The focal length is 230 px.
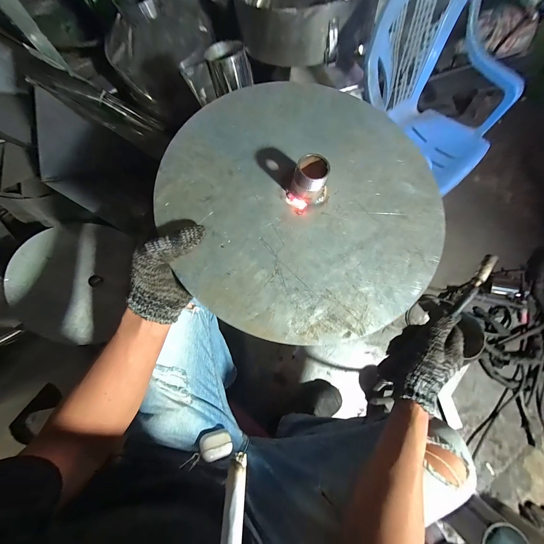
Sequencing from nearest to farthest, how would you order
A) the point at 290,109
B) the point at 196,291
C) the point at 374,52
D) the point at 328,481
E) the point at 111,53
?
1. the point at 196,291
2. the point at 290,109
3. the point at 328,481
4. the point at 374,52
5. the point at 111,53

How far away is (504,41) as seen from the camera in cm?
105.7

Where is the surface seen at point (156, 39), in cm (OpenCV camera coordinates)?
(-38.9, -78.5, 78.3)

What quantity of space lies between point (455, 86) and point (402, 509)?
1544 millimetres

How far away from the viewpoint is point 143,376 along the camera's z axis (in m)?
0.340

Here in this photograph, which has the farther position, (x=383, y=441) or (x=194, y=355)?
(x=194, y=355)

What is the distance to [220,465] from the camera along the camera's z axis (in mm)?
429

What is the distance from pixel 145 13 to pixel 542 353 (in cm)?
172.6

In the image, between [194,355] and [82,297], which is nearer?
[194,355]

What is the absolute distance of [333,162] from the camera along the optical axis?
325 millimetres

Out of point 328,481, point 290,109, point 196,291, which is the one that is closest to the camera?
point 196,291

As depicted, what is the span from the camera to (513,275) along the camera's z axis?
874 mm

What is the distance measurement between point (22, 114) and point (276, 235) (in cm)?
116.6

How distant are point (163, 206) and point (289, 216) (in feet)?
0.534

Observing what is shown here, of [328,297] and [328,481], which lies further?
[328,481]

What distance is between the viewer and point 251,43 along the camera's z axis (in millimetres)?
743

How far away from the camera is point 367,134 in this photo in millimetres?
350

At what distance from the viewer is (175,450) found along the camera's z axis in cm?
43.6

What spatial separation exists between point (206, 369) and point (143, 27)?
1.071 meters

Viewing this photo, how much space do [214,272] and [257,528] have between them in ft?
1.472

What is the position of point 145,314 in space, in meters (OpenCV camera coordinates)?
(-0.166, 0.056, 0.305)

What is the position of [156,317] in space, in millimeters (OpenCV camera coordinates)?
(-157, 61, 313)

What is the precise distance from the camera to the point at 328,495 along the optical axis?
1.294 feet
